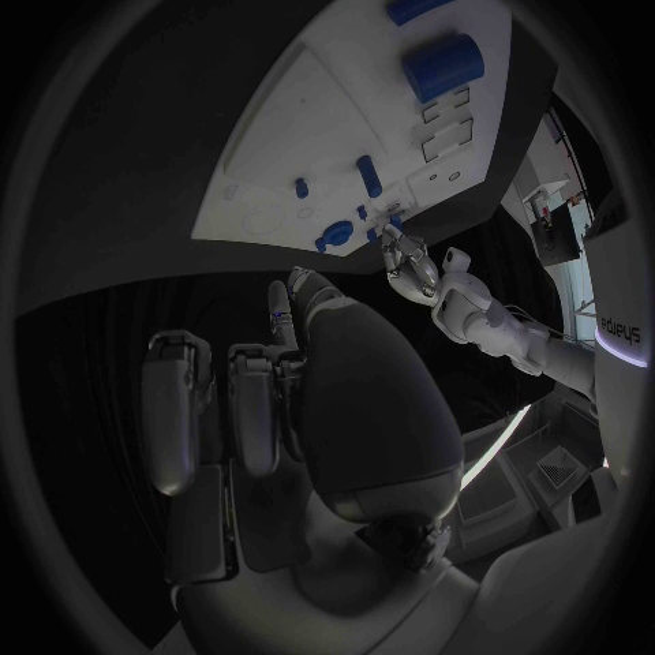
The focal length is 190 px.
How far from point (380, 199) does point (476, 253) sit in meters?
1.231

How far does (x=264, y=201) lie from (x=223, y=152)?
0.261 feet

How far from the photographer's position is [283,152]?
5.23 inches

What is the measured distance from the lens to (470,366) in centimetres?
88.6

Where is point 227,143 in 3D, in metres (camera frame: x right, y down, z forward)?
(-0.086, -0.132, 0.119)

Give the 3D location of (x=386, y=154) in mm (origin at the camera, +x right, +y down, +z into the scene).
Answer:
(74, -160, 169)

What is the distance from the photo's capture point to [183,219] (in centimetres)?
17.0

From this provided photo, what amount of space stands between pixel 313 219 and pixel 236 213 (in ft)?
0.409

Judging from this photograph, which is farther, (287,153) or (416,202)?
(416,202)

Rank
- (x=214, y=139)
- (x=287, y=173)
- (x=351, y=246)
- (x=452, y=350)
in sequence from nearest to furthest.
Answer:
(x=214, y=139) < (x=287, y=173) < (x=351, y=246) < (x=452, y=350)

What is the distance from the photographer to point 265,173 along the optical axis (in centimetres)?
14.8

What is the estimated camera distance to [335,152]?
0.150 metres

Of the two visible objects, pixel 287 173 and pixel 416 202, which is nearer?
pixel 287 173

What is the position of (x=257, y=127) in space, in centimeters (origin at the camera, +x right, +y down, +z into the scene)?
(-5.0, -12.2, 10.2)

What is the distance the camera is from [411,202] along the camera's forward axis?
298 millimetres

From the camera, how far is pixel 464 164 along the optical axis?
19.6cm

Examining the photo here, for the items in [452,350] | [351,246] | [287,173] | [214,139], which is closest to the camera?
[214,139]

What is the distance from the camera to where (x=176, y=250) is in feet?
0.685

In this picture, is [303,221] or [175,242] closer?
[175,242]

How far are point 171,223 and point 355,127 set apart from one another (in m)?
0.223

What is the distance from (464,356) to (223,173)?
1237mm

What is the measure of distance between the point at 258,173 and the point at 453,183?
333mm

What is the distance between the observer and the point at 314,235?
1.088ft
